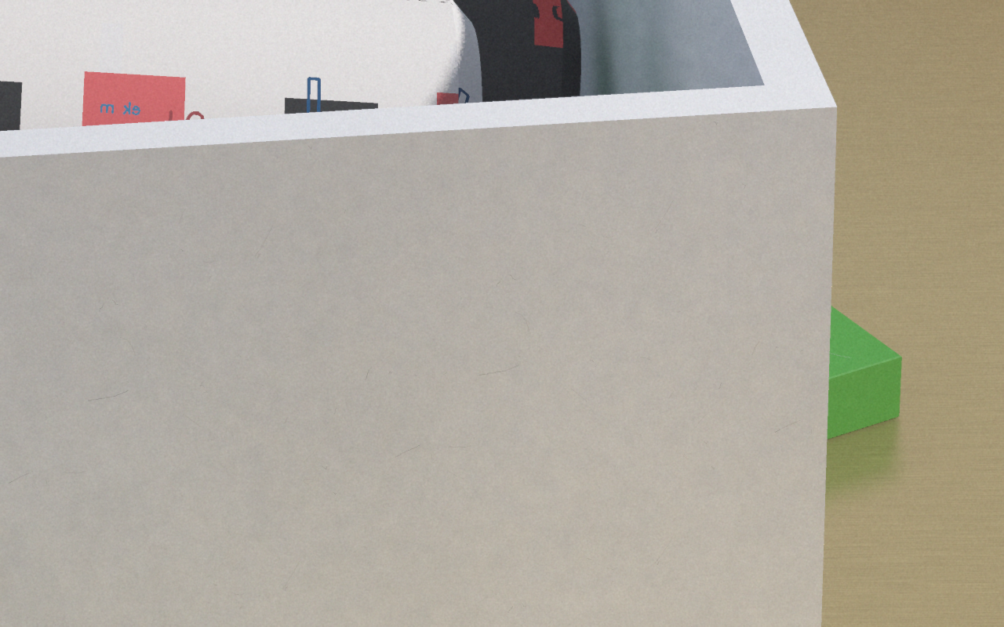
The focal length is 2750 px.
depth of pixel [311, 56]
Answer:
Estimated at 57.6 cm.
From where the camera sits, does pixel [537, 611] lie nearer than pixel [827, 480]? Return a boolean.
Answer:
True
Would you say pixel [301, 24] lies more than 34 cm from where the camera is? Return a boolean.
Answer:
True
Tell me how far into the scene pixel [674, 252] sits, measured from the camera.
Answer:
Its depth is about 46.0 cm.
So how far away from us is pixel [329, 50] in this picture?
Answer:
Somewhere near 57.7 cm.
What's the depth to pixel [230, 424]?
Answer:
Roughly 46.9 cm.
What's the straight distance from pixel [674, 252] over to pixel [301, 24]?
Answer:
About 14.9 cm.
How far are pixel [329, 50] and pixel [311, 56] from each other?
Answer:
Around 0.4 cm.
